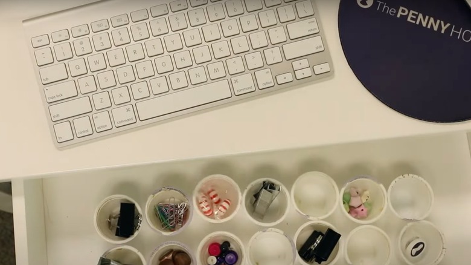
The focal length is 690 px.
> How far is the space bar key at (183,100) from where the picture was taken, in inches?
25.7 in.
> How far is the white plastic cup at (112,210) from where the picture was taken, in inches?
30.2 in.
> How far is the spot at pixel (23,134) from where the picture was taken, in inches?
25.8 in.
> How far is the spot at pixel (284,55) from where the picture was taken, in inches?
25.9 in.
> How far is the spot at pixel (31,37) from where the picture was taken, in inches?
25.9 in.
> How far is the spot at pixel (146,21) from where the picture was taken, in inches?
26.0 in.
